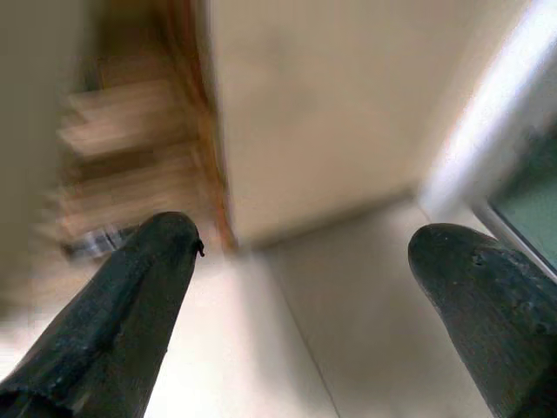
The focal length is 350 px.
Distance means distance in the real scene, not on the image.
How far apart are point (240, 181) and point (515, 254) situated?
2.182 feet

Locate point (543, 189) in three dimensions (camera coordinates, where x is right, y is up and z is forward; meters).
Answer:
(0.668, 0.036, 0.873)

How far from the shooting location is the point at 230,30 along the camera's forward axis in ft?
1.38

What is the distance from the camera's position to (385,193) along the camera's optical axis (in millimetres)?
939

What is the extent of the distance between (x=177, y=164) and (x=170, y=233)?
2.335 ft

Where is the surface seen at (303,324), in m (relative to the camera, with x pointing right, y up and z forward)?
(0.057, -0.272, 0.788)

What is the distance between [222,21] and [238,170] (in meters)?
0.32

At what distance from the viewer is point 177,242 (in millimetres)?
86

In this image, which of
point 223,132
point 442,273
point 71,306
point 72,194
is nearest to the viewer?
point 71,306

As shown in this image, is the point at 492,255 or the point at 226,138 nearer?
the point at 492,255

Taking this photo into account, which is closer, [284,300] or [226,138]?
[226,138]

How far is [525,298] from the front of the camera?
6.2 cm

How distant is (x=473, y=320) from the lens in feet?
0.23

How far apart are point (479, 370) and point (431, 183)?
0.94 m

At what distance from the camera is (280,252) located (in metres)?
0.86

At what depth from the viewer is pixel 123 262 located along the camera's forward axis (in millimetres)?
69

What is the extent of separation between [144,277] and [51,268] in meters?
0.96

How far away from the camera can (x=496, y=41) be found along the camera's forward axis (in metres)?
0.62

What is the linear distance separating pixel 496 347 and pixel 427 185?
0.95 m

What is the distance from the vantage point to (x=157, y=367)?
2.90 inches

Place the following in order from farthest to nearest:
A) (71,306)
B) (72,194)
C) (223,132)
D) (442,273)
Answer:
(72,194) → (223,132) → (442,273) → (71,306)

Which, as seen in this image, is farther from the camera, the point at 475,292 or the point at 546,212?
the point at 546,212

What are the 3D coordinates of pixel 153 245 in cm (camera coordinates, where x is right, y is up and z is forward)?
(-2.7, -0.9, 7.7)
